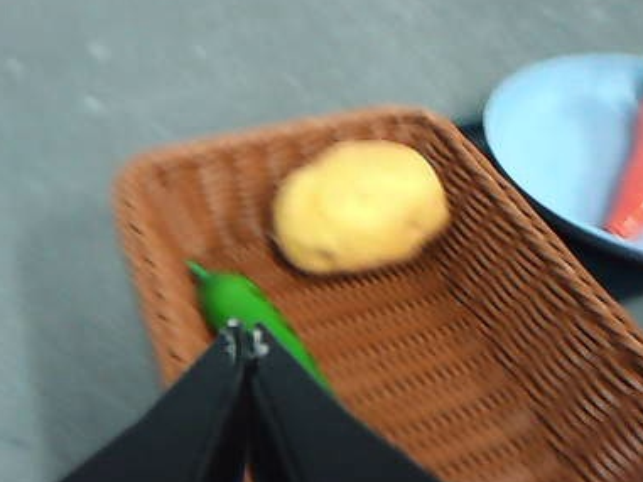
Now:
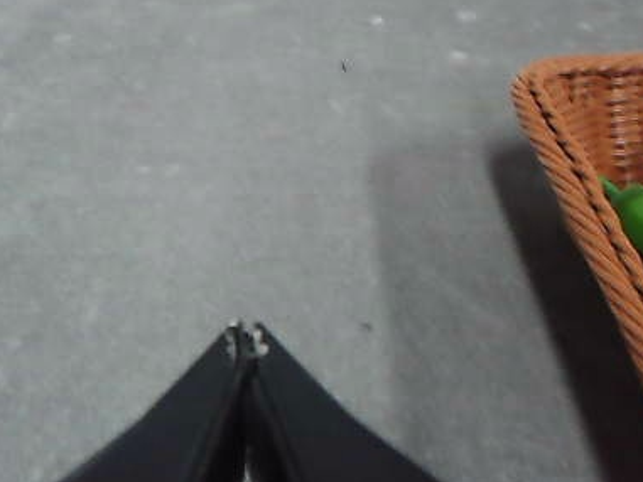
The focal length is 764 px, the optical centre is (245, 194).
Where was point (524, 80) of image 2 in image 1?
[121, 182]
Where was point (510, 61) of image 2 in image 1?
[139, 104]
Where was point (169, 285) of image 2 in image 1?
out of view
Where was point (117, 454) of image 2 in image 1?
on the gripper
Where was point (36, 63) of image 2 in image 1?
out of view
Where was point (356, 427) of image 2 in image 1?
on the gripper
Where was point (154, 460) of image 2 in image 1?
on the gripper
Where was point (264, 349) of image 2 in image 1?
on the gripper
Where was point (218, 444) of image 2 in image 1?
on the gripper
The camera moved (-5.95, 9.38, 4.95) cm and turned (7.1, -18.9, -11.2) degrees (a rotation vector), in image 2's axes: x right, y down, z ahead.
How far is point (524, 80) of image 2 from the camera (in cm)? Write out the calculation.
Match in image 1: (121, 182)
Lens distortion: small
Corrected for the turn = (121, 182) rotated by (-7.1, 18.9, 11.2) degrees = (369, 278)
Disparity in y = 278 − 80 = 198 px
Pixels from centre = 278 − 194 = 84 px
Depth = (focal length × move down − pixels from centre × move ahead) / disparity = (764 × 9.38 − 84 × 4.95) / 198 = (7166.32 − 415.8) / 198 = 6750.52 / 198 = 34.1 cm
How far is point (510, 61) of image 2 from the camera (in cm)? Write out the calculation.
Match in image 1: (139, 104)
Lens distortion: small
Corrected for the turn = (139, 104) rotated by (-7.1, 18.9, 11.2) degrees = (402, 205)
Disparity in y = 205 − 61 = 144 px
Pixels from centre = 205 − 194 = 11 px
Depth = (focal length × move down − pixels from centre × move ahead) / disparity = (764 × 9.38 − 11 × 4.95) / 144 = (7166.32 − 54.45) / 144 = 7111.87 / 144 = 49.4 cm
